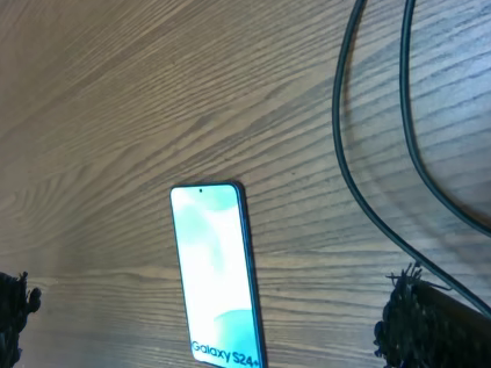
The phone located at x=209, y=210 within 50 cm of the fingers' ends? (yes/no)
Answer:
yes
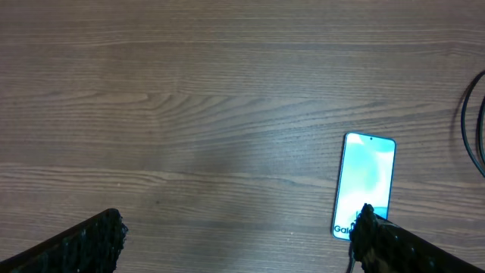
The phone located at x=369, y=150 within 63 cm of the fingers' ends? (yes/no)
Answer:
yes
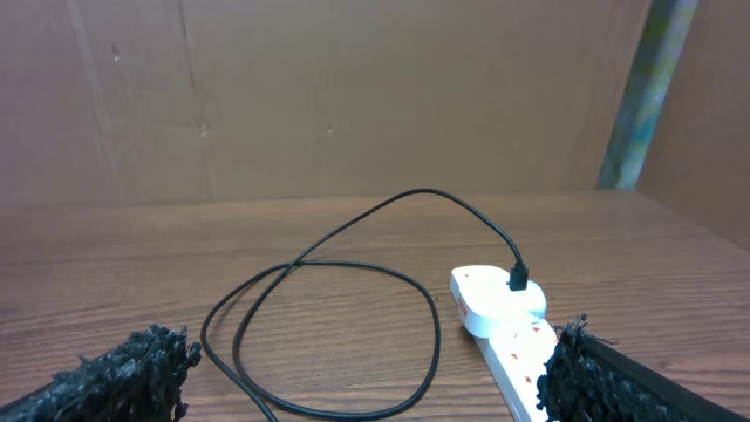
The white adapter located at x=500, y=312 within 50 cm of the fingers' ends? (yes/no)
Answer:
yes
